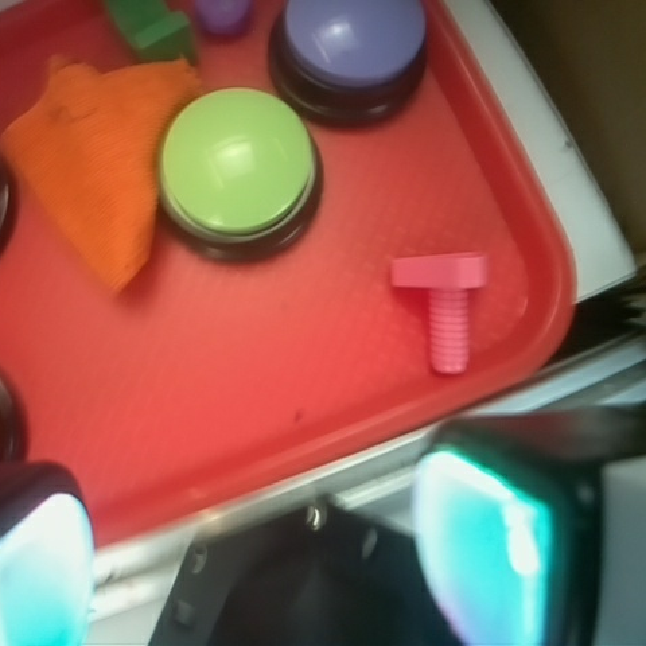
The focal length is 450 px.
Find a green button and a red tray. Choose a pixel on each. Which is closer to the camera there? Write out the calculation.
Green button: at (237, 158), depth: about 23.5 cm
Red tray: at (195, 389), depth: about 26.6 cm
Compare the depths: 23.5 < 26.6
Closer to the camera: green button
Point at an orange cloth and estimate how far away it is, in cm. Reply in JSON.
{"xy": [85, 144], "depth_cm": 24.6}
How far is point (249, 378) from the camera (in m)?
0.27
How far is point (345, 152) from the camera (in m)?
0.28
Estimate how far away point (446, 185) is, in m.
0.27
